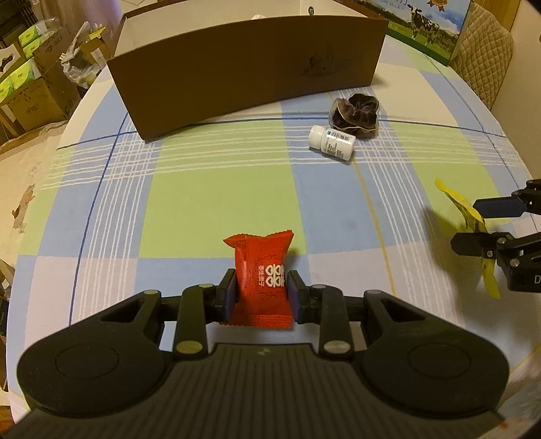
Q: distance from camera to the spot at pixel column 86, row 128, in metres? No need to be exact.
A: 0.30 metres
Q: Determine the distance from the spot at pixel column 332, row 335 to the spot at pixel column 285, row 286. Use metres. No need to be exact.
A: 0.08 metres
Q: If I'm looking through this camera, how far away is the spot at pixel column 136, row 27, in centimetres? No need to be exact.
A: 31 centimetres
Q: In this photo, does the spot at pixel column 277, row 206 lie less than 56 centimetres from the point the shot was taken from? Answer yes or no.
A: Yes
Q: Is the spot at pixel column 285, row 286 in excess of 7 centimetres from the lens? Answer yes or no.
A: Yes
